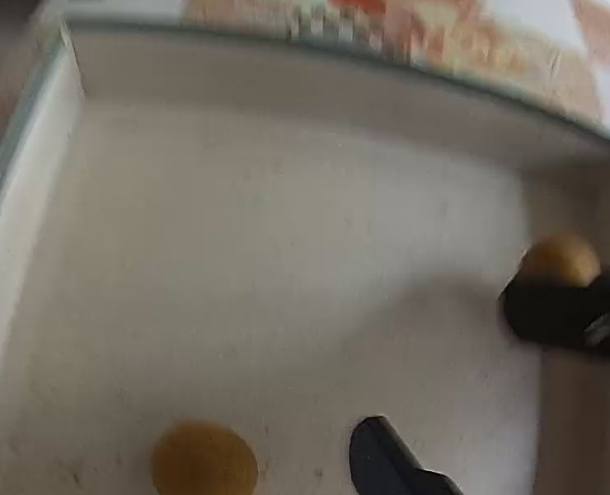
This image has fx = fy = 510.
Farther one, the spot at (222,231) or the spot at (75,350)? spot at (222,231)
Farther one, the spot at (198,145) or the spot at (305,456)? spot at (198,145)
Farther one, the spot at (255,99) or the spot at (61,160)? spot at (255,99)
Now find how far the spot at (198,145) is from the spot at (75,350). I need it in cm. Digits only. 7.6
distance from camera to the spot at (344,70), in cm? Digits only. 15.4
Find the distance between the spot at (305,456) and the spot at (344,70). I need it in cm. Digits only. 11.4
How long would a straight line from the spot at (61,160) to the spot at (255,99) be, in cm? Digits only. 6.7
